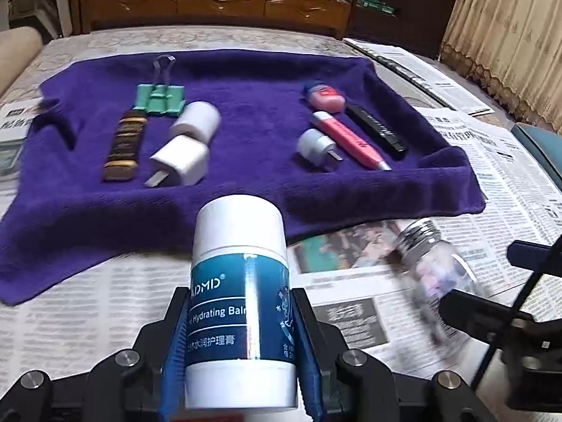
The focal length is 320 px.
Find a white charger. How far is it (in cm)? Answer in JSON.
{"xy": [181, 161], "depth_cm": 19.2}
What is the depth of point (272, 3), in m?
1.747
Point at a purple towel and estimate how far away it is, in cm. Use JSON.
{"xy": [67, 221], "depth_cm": 15.3}
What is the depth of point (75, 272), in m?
0.163
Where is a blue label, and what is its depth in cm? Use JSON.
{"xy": [239, 306], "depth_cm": 9.1}
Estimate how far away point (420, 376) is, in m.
0.144
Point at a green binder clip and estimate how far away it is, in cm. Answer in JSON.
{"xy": [161, 97], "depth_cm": 26.6}
